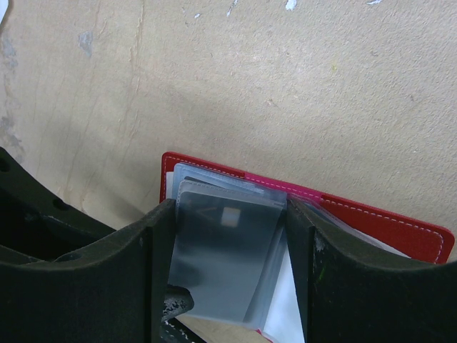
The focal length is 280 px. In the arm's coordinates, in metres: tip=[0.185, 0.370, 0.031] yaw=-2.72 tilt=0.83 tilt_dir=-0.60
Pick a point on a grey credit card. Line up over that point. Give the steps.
Grey credit card: at (224, 235)
Spot straight below the gripper: (231, 205)
Gap right in the picture ~ 0.000 m
Gap up in the picture ~ -0.014 m
Picture right, in the arm's axes = (cos(yaw), sin(yaw)) = (cos(-2.72), sin(-2.72)) = (-0.912, -0.409)
Picture up, in the arm's axes = (-sin(yaw), cos(yaw)) = (0.409, -0.912)
Move = gap right * picture right + gap up * picture up = 0.000 * (-0.912, -0.409) + (-0.014) * (0.409, -0.912) = (-0.006, 0.013) m
Target = tip + move = (0.185, 0.370) + (-0.006, 0.013) = (0.179, 0.383) m
Length of the move = sqrt((-0.006)**2 + 0.013**2) = 0.014 m
Lined up before moving (within 0.02 m)? 0.014 < 0.02, so yes
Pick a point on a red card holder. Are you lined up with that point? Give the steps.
Red card holder: at (425, 242)
Spot straight below the gripper: (231, 205)
Gap right in the picture ~ 0.090 m
Gap up in the picture ~ -0.010 m
Picture right, in the arm's axes = (cos(yaw), sin(yaw)) = (cos(-2.72), sin(-2.72)) = (-0.912, -0.409)
Picture up, in the arm's axes = (-sin(yaw), cos(yaw)) = (0.409, -0.912)
Move = gap right * picture right + gap up * picture up = 0.090 * (-0.912, -0.409) + (-0.010) * (0.409, -0.912) = (-0.086, -0.028) m
Target = tip + move = (0.185, 0.370) + (-0.086, -0.028) = (0.099, 0.342) m
Length of the move = sqrt((-0.086)**2 + (-0.028)**2) = 0.090 m
Lined up (within 0.02 m)? 0.090 >= 0.02, so no
